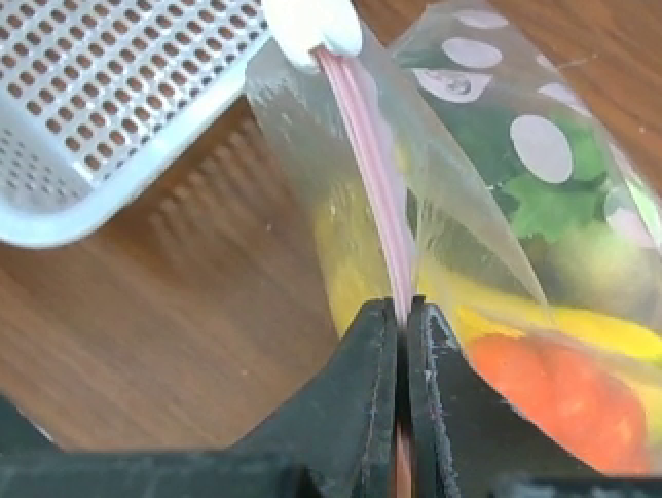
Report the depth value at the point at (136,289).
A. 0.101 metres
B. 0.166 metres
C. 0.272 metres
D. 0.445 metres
D
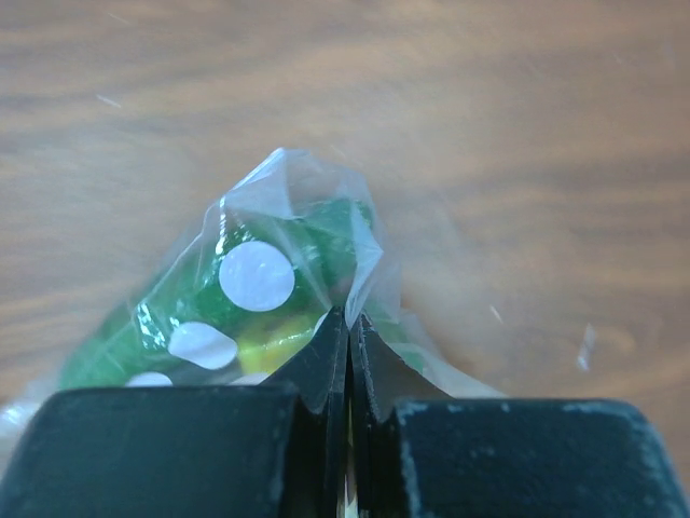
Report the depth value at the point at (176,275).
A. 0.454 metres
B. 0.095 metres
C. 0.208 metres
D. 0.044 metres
C
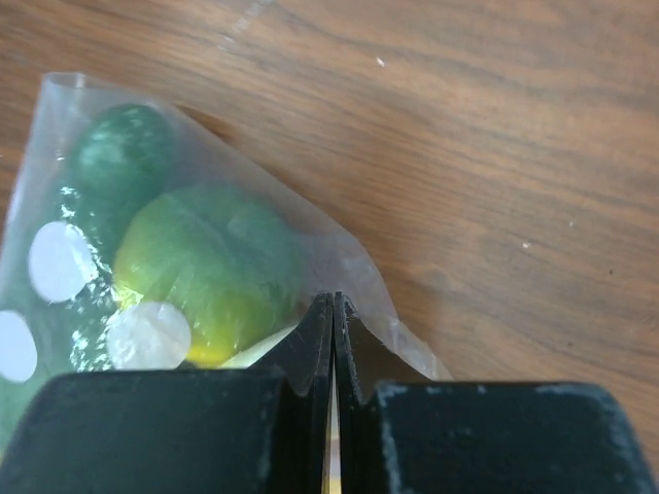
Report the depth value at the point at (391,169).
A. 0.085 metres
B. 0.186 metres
B
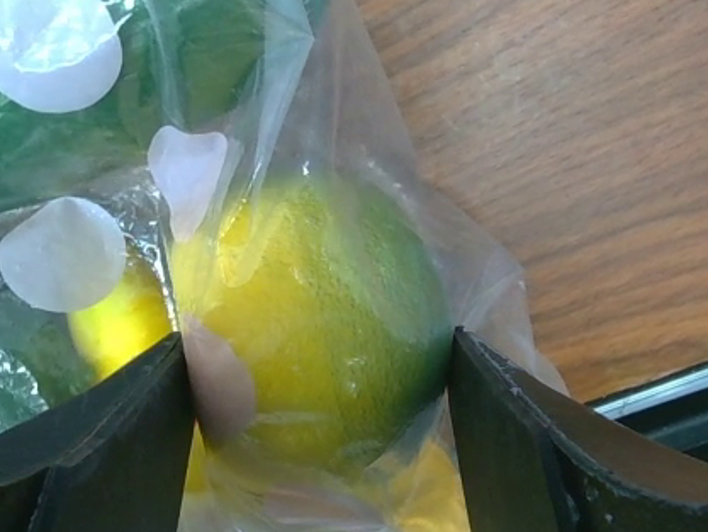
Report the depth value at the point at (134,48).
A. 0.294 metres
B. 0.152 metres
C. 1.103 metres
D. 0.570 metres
B
